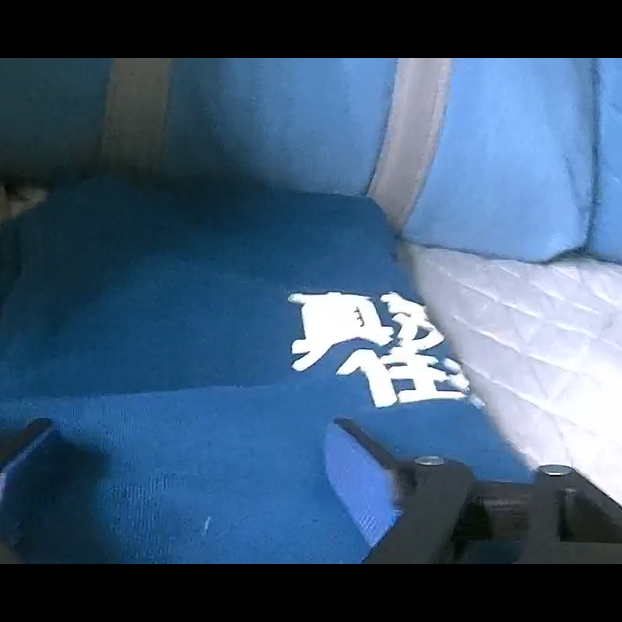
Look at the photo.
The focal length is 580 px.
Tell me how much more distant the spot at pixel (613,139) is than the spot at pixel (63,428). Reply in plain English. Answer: by 11.9 inches
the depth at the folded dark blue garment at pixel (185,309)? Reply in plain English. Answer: Close to 9.5 inches.
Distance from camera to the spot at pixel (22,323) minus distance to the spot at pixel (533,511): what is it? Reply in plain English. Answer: Around 4.7 inches deeper.
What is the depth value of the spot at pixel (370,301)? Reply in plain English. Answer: Its depth is about 10.6 inches.
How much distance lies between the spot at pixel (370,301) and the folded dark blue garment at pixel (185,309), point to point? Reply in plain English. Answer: ~3.3 inches
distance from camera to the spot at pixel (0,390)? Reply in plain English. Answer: Roughly 6.6 inches from the viewpoint.
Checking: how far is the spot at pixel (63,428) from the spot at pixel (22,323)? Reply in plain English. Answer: Around 3.0 inches.
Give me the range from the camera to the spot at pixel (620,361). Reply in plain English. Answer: The spot at pixel (620,361) sits about 14.7 inches away.
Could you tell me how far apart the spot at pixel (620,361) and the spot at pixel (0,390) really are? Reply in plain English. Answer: About 15.0 inches, straight-line.
